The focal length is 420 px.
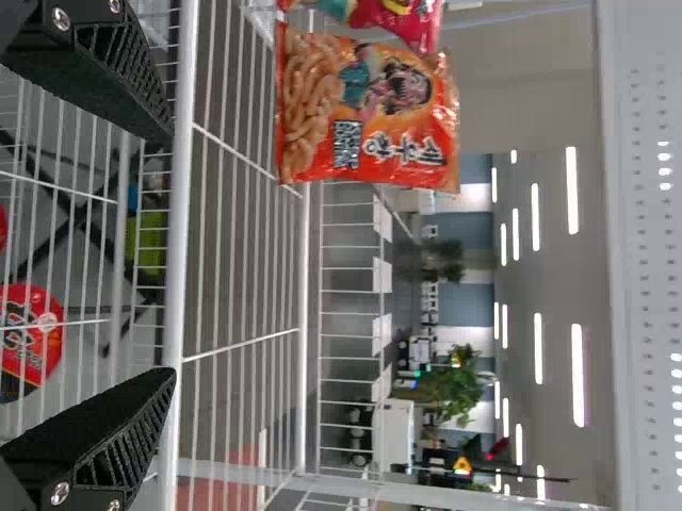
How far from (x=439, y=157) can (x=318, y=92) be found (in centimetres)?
15.1

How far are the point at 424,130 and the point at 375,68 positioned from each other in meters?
0.084

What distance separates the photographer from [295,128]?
44.2 cm

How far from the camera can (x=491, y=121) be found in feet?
6.030

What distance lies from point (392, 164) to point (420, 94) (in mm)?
80

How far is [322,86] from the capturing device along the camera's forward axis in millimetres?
441

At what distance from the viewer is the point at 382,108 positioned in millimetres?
450

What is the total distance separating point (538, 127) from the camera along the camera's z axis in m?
1.890

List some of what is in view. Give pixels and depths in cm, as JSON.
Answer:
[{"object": "orange bag", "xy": [369, 113], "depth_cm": 44.9}]

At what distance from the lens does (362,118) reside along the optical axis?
44.9cm

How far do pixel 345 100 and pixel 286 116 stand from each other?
0.065 metres

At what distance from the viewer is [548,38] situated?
1.462m

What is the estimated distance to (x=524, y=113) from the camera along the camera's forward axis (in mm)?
1756

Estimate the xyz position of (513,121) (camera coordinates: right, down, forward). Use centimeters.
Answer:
(73.5, -57.9, 183.9)

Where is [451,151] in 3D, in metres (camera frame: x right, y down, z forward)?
(0.119, -0.114, 0.472)
